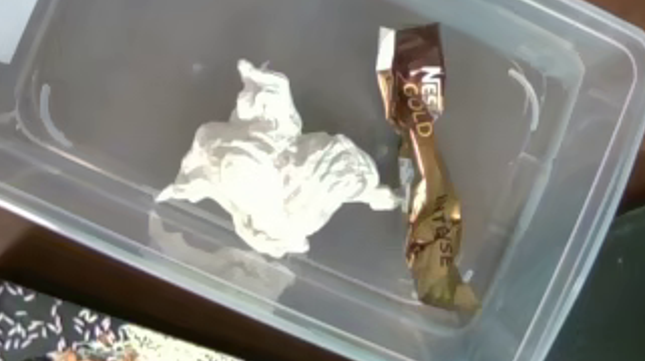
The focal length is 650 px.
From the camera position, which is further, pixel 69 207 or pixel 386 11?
pixel 386 11

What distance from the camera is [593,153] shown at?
306 millimetres

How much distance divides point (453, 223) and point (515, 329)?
75 mm

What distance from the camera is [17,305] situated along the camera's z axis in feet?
1.32

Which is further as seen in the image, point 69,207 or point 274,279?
point 274,279

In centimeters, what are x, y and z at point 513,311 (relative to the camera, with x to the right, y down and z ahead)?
(9.7, 6.6, 32.3)

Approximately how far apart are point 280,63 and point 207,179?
81mm

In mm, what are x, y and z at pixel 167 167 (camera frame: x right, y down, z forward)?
(-89, -8, 394)

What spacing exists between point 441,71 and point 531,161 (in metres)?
0.08

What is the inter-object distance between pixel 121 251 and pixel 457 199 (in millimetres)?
179

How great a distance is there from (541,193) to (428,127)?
83mm

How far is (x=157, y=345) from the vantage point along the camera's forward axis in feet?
1.30

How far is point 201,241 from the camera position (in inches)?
14.78

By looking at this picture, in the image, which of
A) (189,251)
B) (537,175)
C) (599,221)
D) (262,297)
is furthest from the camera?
(537,175)

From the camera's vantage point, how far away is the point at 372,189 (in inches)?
14.28

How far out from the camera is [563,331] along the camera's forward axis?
15.06 inches

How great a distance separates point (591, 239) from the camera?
0.924ft

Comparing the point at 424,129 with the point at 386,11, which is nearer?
the point at 424,129

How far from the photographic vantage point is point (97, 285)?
1.324 feet

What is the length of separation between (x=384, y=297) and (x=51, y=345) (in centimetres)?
19.8

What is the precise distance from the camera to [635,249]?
14.83 inches

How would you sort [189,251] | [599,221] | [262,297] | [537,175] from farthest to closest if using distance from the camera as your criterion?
1. [537,175]
2. [189,251]
3. [262,297]
4. [599,221]

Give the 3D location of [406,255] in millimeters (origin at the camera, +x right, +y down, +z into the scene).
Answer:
(48, 42, 364)
